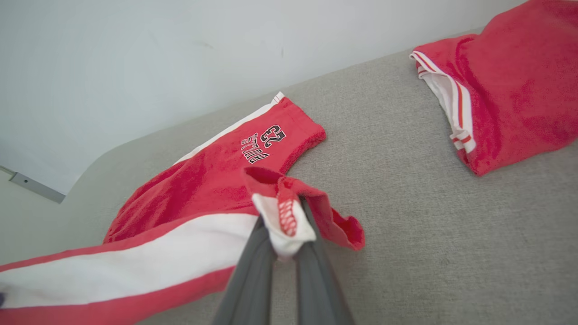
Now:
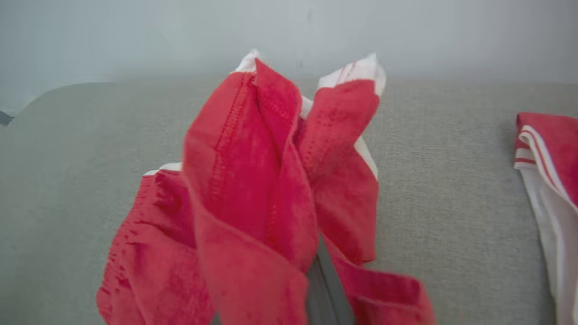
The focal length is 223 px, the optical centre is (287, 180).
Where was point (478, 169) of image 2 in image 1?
[397, 87]
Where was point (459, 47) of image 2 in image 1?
[391, 45]
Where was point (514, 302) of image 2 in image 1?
[430, 136]
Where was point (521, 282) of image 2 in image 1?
[432, 126]
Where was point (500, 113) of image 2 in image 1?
[408, 59]
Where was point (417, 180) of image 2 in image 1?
[360, 104]
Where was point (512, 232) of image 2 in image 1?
[422, 106]
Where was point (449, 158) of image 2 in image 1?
[378, 88]
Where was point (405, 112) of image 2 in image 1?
[350, 77]
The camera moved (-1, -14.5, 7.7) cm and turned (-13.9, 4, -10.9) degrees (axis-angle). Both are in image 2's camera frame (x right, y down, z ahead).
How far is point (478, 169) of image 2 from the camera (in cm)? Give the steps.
In image 1: (397, 87)
Lens distortion: too large to triangulate
Depth by eye ≈ 17.5 cm
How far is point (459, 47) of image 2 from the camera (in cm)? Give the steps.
In image 1: (391, 45)
Lens distortion: too large to triangulate
Depth by eye ≈ 32.6 cm
